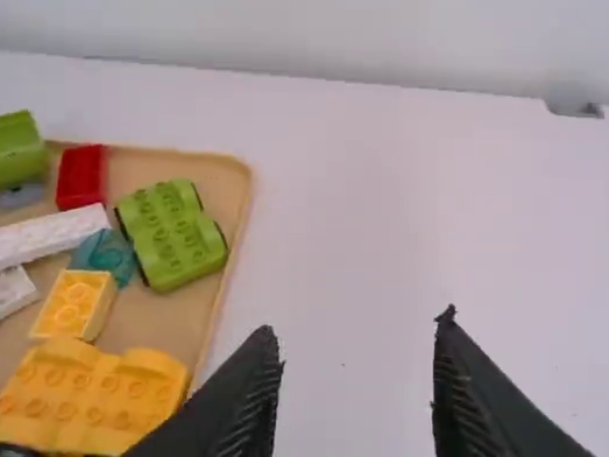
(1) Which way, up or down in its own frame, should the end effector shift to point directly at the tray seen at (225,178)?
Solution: down
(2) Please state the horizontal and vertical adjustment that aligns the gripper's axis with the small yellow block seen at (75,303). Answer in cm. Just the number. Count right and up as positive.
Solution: [-18.2, -12.7]
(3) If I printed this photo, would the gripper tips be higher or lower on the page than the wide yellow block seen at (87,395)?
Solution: higher
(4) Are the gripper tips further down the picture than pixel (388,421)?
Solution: no
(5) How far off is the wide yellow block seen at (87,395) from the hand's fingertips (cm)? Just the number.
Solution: 23.2
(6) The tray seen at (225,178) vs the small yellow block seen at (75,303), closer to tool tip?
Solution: small yellow block
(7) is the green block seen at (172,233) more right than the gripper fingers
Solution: no
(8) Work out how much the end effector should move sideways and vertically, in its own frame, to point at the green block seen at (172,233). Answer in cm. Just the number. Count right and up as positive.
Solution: [-13.7, -11.2]
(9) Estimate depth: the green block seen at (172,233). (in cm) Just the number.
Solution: 34.1
